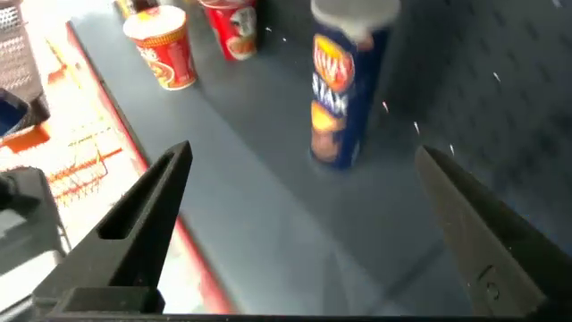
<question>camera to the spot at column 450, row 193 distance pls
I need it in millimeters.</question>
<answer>Estimated at 94 millimeters.</answer>
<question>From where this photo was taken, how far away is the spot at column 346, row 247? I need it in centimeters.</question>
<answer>The depth is 33.5 centimeters.</answer>
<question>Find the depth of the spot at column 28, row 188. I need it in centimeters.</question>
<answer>50.0 centimeters or so.</answer>
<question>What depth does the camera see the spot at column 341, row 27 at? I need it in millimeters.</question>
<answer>Depth: 237 millimeters.</answer>
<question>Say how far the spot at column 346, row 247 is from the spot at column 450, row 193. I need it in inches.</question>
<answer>Just about 10.1 inches.</answer>
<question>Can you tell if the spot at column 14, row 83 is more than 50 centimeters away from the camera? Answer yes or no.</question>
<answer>yes</answer>
